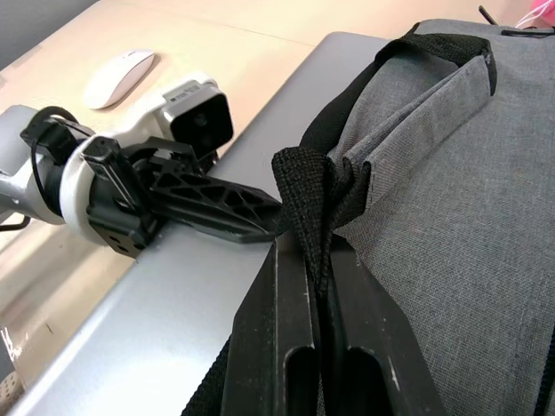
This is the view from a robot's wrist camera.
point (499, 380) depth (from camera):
8.4 centimeters
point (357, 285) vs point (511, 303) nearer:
point (357, 285)
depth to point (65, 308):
26.2 centimeters
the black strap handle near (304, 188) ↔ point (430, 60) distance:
12.1 centimeters
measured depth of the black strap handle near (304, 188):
8.4 centimeters
